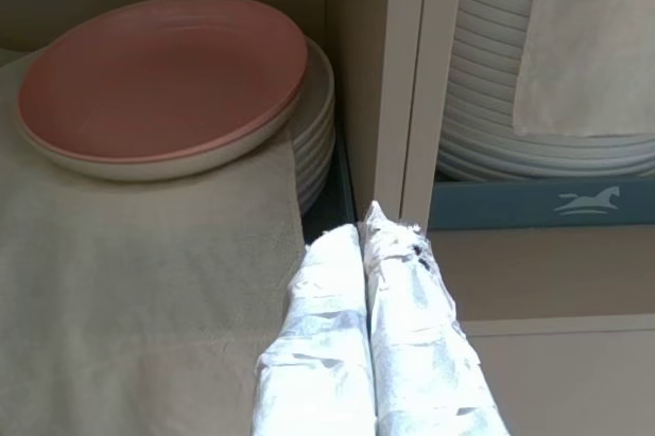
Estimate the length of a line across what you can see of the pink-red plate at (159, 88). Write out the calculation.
Actual size ~ 18.0 cm
Edge pixels: (20, 117), (306, 59)
Size in the image = sqrt((306 - 20)**2 + (117 - 59)**2) = 292 px
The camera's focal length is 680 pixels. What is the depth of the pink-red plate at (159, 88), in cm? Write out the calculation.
Distance = focal length * actual size / size in the image = 680 * 18.0 / 292 = 41.9 cm
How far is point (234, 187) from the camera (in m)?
0.389
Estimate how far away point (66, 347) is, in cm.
40.3
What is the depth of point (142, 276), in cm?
39.5
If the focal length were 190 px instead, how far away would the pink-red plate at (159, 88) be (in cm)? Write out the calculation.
Distance = focal length * actual size / size in the image = 190 * 18.0 / 292 = 11.7 cm
